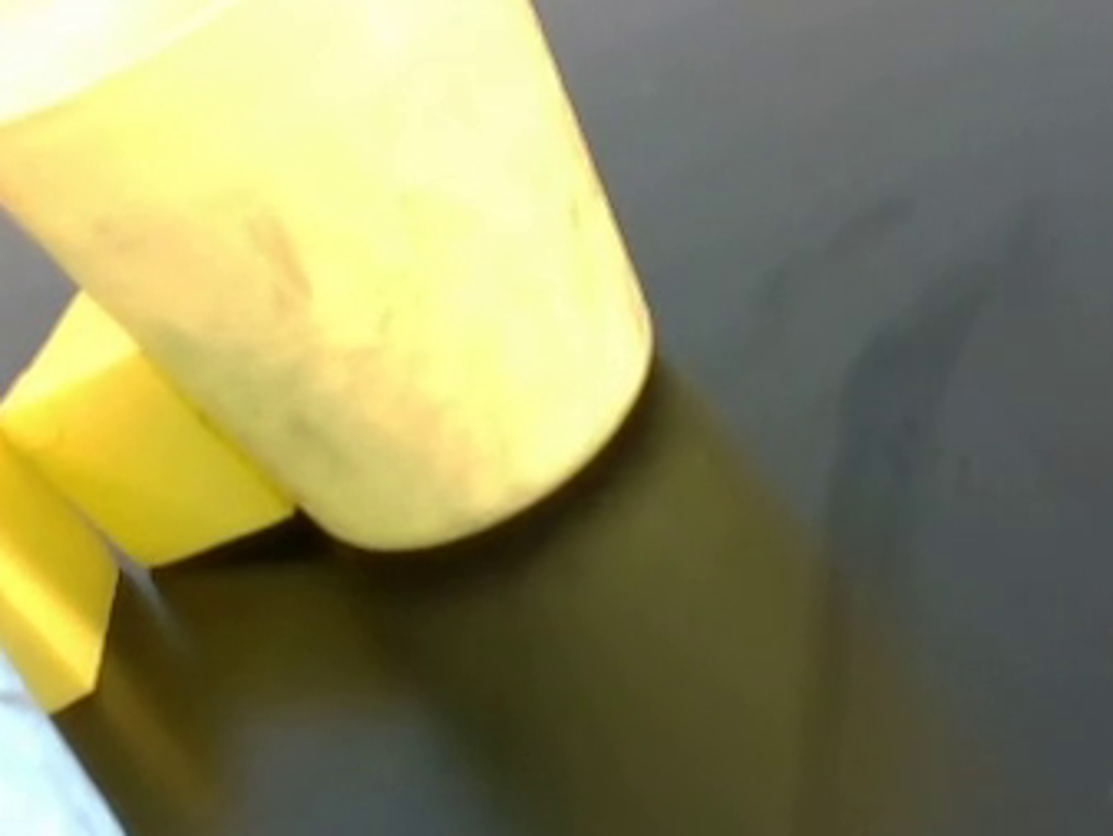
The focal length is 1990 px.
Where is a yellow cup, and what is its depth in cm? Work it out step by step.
Pixel: (275, 117)
Opposite edges: (149, 351), (539, 30)
Size in the image = √((539 − 149)² + (351 − 30)²) = 505 px
Physical size ≈ 6.2 cm
Distance from the camera = focal length × physical size / size in the image = 1990 × 6.2 / 505 = 24.4 cm
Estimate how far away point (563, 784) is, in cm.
22.0
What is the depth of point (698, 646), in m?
0.227
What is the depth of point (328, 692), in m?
0.255
